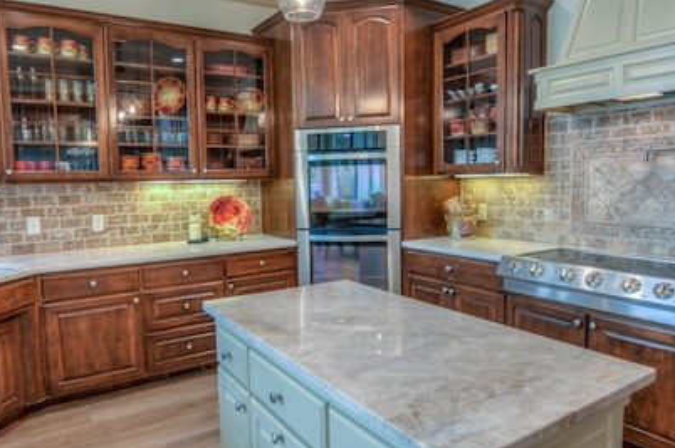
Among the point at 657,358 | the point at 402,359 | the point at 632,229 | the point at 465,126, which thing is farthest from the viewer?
the point at 465,126

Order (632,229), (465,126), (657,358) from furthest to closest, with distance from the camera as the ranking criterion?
1. (465,126)
2. (632,229)
3. (657,358)

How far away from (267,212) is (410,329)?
2.79 m

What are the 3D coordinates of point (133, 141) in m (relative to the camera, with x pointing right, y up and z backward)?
(-1.47, 0.59, -3.46)

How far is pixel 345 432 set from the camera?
1.21m

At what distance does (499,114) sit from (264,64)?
1.88 m

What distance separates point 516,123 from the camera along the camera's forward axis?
10.7 feet

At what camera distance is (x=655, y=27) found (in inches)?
98.8

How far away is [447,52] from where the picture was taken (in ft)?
12.0

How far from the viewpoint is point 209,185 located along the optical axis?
160 inches

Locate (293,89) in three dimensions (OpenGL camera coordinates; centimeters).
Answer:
(-35, 101, -371)

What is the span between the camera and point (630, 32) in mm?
2596

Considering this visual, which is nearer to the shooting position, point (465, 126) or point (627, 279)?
point (627, 279)

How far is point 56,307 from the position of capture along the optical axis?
116 inches

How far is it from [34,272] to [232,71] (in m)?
2.04

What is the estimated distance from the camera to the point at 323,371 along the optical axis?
4.24ft

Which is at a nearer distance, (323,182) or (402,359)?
(402,359)

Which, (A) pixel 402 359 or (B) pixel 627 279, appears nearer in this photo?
(A) pixel 402 359

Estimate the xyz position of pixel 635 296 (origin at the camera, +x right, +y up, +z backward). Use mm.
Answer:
(1395, -340, -2394)

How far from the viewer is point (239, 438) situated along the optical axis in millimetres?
1803

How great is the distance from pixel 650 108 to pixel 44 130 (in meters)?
3.71

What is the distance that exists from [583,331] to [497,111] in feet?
4.94

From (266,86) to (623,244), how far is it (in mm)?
2777
